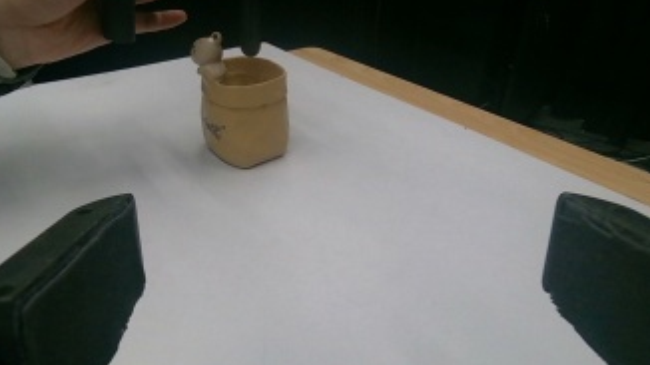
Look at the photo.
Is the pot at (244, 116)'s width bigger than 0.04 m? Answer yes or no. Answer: Yes.
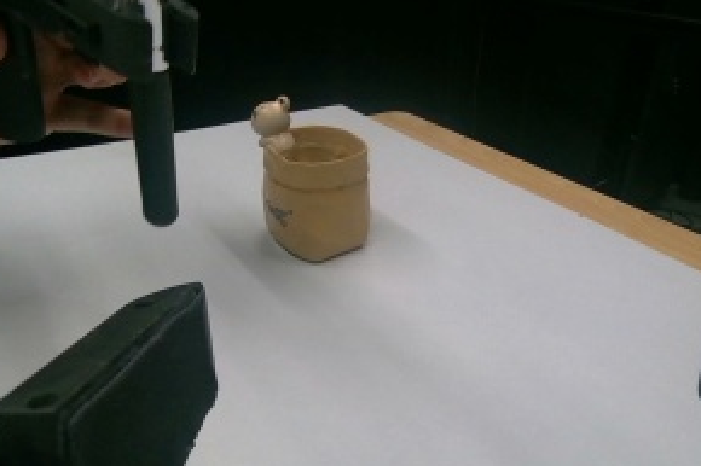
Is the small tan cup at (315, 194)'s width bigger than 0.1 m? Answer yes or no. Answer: No.
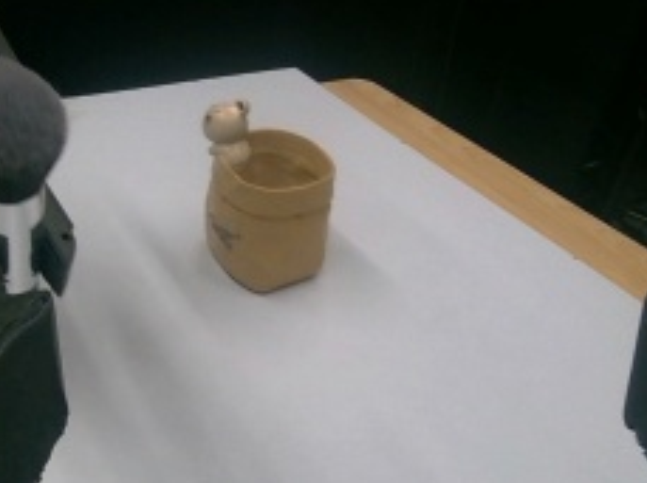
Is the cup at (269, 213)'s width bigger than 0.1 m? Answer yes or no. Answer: No.
